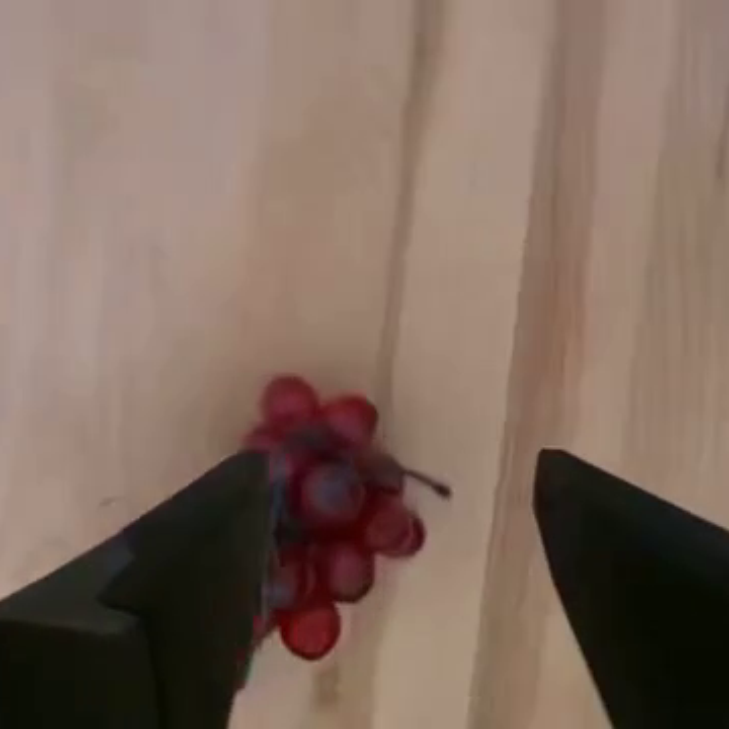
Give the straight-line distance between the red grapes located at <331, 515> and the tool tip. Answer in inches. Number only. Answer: 3.1
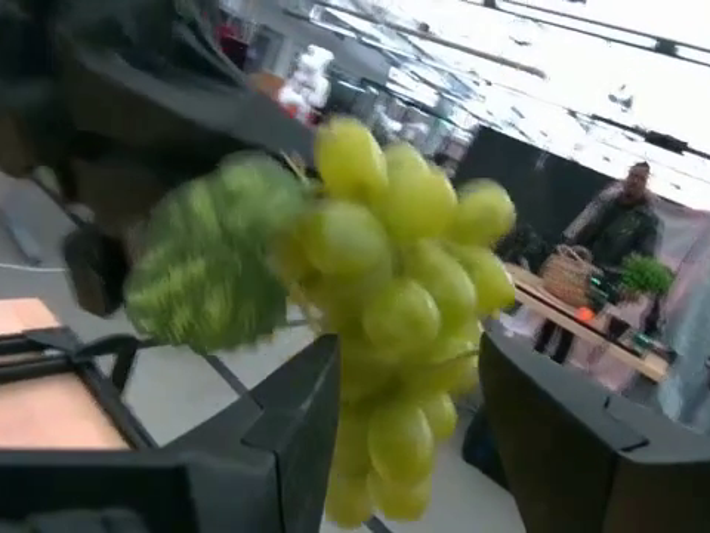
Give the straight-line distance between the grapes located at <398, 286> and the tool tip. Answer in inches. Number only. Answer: 0.6
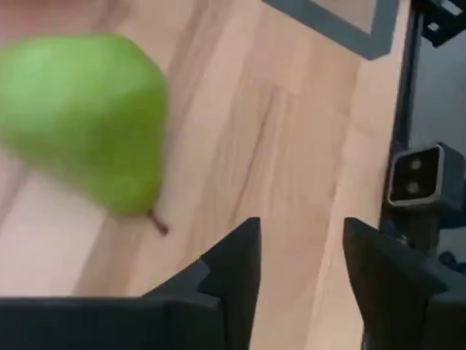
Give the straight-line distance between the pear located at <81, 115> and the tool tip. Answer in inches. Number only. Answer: 3.8
